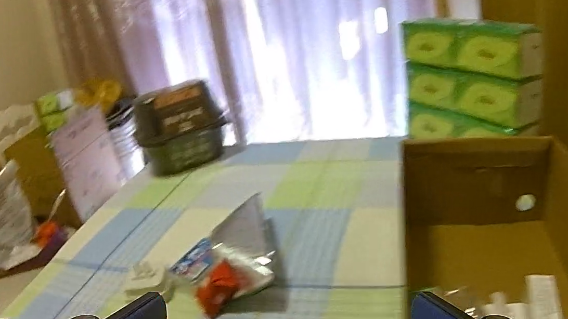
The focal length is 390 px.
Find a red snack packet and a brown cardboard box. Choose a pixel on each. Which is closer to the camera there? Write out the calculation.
Red snack packet: pixel (215, 293), depth ≈ 43.4 cm
Brown cardboard box: pixel (466, 232), depth ≈ 48.6 cm
Comparison: 43.4 < 48.6
Closer: red snack packet
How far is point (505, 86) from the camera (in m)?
0.529
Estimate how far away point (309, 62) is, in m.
1.610
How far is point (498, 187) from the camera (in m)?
0.459
